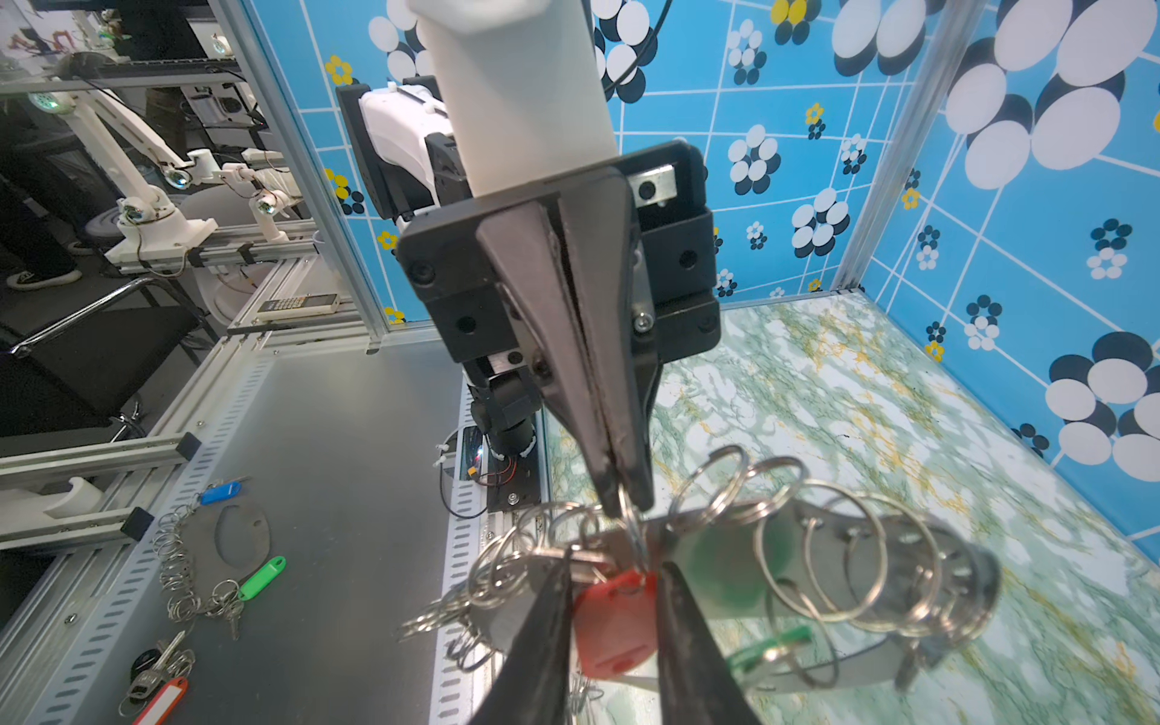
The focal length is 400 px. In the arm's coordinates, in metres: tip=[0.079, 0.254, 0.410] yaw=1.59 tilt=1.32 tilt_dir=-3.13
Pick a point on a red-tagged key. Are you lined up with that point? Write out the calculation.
Red-tagged key: pixel (614, 615)
Where the gripper would land if it went straight down: (608, 583)
Offset right in the picture ≈ 0.001 m
Offset up in the picture ≈ -0.007 m
Picture right, in the arm's axes = (cos(yaw), sin(yaw)) = (cos(1.59), sin(1.59)) = (-0.019, 1.000)
Picture up, in the arm's axes = (-sin(yaw), cos(yaw)) = (-1.000, -0.019)
Move = offset right × picture right + offset up × picture up = 0.001 × (-0.019, 1.000) + (-0.007) × (-1.000, -0.019) = (0.007, 0.001) m
Target = tip + move = (0.079, 0.254) + (0.007, 0.001) = (0.086, 0.255) m
Distance to move = √(0.007² + 0.001²) = 0.007 m
Lined up (within 0.02 m)? 0.007 < 0.02, so yes
